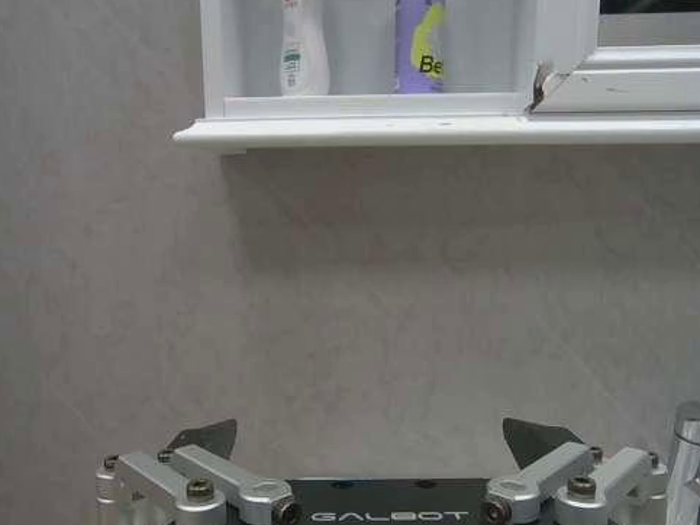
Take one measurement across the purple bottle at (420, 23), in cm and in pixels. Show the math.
True span ≈ 4.2 cm
Edge pixels: (396, 23), (444, 23)
Span in pixels = 444 - 396 = 48 px
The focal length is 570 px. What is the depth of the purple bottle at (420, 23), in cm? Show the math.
Depth = focal length × true span / span in pixels = 570 × 4.2 / 48 = 49.9 cm
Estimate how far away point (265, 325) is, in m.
0.64
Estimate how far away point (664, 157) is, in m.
0.57
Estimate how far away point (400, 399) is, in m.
0.64
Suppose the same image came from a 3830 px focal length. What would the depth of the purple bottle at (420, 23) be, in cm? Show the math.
Depth = focal length × true span / span in pixels = 3830 × 4.2 / 48 = 335.1 cm
